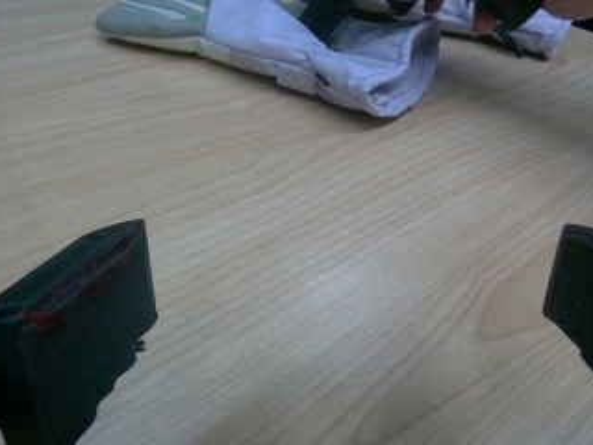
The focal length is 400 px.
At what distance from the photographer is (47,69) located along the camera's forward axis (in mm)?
275

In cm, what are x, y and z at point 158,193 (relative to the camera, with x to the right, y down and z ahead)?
(-6.3, -1.3, 18.7)

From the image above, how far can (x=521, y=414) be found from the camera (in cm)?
11.9

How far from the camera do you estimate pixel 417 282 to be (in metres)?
0.15

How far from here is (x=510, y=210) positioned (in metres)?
0.19

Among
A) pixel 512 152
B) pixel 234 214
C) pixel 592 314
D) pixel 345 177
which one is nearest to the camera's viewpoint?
pixel 592 314

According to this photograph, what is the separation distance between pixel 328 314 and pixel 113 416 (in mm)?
73

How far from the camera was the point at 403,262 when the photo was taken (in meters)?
0.16

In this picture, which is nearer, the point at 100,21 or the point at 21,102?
the point at 21,102

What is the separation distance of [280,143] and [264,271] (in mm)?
90

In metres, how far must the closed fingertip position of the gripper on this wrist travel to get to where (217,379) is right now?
0.06

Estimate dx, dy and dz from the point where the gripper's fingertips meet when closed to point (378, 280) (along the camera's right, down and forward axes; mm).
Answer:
(18, 15, 41)

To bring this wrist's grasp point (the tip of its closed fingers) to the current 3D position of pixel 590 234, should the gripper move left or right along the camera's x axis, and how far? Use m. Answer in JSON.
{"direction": "right", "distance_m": 0.043}

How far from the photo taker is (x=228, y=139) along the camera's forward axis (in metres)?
0.22

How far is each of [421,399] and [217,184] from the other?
5.01 inches

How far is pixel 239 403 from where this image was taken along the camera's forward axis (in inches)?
4.71

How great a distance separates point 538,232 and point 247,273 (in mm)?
131

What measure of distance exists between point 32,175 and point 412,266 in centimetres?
17.9

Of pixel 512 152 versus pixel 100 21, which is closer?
pixel 512 152

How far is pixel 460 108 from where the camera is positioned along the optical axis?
0.26 meters

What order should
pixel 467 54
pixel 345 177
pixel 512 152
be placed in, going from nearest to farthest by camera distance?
pixel 345 177, pixel 512 152, pixel 467 54

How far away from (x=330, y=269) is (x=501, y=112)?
0.18 meters

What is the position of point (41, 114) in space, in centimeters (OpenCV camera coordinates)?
(-14.5, -6.2, 23.3)

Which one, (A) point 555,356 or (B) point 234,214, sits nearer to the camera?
(A) point 555,356

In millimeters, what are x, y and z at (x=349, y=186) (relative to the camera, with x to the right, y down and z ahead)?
(26, -18, 196)

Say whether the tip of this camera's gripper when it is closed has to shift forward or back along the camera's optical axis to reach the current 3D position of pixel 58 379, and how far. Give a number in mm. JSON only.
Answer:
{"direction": "back", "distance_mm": 54}

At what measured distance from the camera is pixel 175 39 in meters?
0.28
